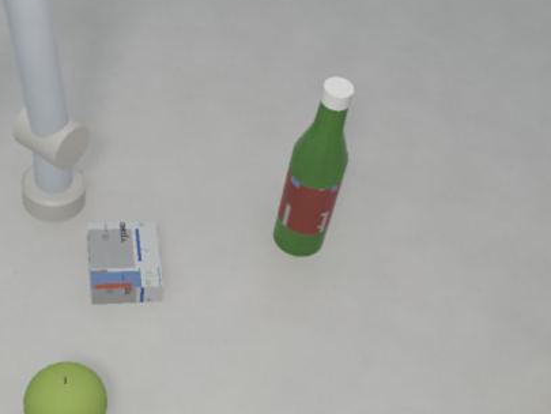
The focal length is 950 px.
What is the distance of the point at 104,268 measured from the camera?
997 millimetres

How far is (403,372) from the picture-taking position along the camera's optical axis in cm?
100.3

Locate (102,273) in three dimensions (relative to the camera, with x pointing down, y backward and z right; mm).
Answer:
(69, -993, -181)

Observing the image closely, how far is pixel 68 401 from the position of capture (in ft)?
2.774

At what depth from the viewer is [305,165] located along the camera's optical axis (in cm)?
98.5

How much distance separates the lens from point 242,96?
1.252 m

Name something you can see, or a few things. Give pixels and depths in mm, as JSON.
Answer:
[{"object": "bottle", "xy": [314, 174], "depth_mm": 986}, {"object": "box", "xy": [124, 263], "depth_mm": 1005}]

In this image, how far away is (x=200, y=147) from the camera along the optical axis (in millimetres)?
1177

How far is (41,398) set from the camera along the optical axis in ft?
2.779

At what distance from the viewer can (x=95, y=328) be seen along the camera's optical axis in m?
0.980
